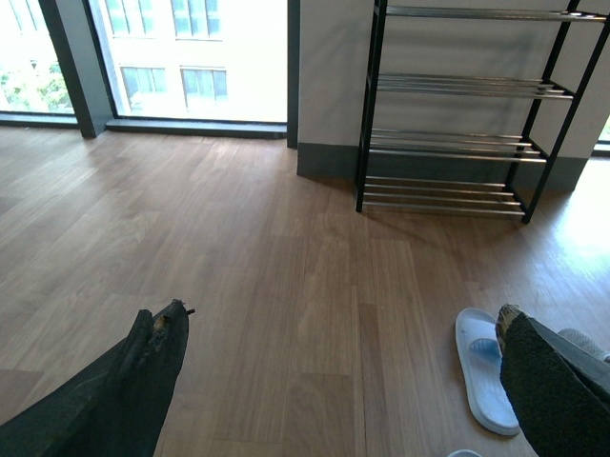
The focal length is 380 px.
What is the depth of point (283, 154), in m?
1.499
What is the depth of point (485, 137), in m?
1.184
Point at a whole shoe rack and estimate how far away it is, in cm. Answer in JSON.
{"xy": [498, 199], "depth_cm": 118.0}
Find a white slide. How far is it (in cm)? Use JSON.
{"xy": [475, 326], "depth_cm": 71.8}
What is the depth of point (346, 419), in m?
0.585
